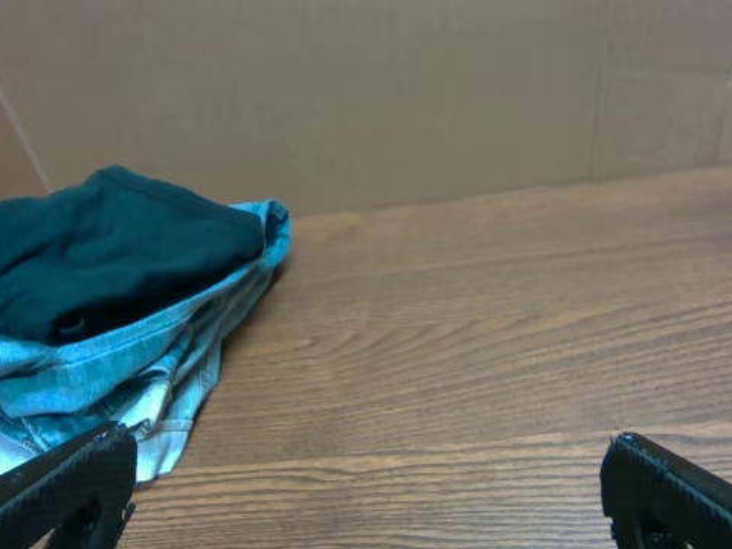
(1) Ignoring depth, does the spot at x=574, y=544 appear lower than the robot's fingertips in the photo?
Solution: Yes.
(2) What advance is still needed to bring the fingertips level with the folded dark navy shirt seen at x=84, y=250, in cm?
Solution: 22.4cm.
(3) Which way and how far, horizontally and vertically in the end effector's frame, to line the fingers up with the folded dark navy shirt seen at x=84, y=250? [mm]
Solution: The gripper should go 189mm left and 55mm down.
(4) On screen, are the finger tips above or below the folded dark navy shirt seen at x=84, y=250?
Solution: The finger tips appear below the folded dark navy shirt seen at x=84, y=250 in the frame.
